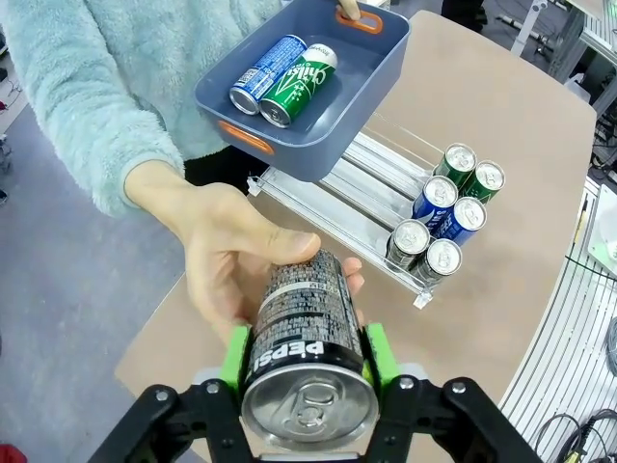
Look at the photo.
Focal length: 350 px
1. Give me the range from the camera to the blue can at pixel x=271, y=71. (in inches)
Maybe 17.0 in.
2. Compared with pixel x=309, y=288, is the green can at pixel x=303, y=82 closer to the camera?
no
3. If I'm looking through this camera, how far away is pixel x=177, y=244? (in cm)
Its depth is about 156.9 cm.
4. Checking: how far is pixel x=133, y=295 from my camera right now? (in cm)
The camera is 148.3 cm from pixel x=133, y=295.
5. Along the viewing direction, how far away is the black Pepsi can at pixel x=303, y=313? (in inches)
It's 5.1 in away.
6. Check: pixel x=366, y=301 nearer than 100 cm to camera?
yes
